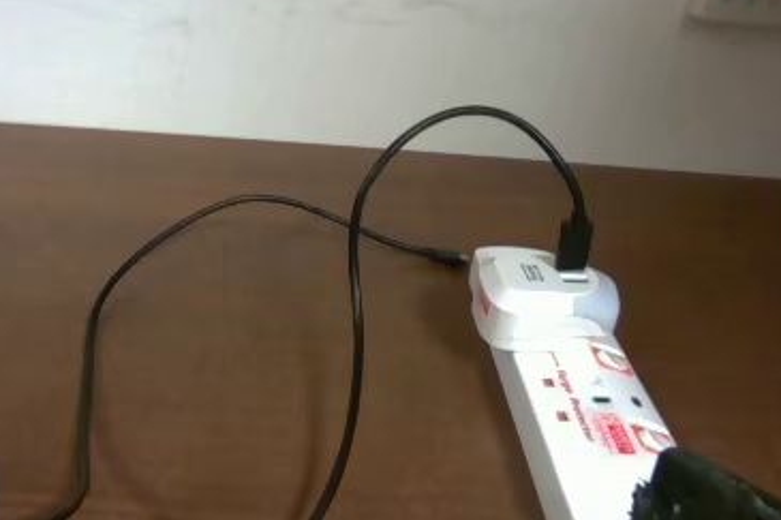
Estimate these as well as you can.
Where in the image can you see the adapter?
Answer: 533,287
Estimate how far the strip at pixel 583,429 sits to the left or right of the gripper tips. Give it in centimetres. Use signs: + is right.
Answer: 11.6
